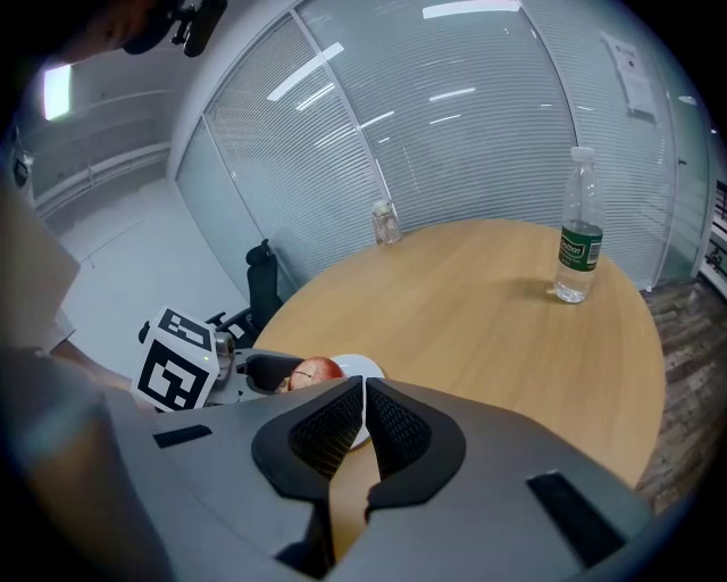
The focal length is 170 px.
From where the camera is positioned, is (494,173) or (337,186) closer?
(494,173)

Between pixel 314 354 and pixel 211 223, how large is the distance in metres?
2.053

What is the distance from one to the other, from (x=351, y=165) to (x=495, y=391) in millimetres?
1045

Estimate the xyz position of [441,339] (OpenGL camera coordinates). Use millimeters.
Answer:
(118, -74, -247)

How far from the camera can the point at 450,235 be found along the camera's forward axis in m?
0.562

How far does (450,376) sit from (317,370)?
0.166m

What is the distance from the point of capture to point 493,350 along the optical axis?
0.193 m

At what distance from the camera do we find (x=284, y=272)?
143.9 cm

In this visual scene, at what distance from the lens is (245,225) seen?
1.272m

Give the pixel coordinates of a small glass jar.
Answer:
(387,222)

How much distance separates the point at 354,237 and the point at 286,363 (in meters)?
0.940

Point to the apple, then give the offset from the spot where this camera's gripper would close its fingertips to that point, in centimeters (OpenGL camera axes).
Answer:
[319,371], offset (-4.5, -4.0, -8.1)

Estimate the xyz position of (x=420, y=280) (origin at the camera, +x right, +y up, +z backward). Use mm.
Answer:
(137, 28, -406)

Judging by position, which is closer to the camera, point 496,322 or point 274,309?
point 496,322

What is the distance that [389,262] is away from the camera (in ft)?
1.879

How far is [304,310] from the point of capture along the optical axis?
0.512m

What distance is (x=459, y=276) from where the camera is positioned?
353 mm

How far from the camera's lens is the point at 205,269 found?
5.318ft

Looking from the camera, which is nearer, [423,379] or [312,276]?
[423,379]

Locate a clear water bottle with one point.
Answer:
[579,243]
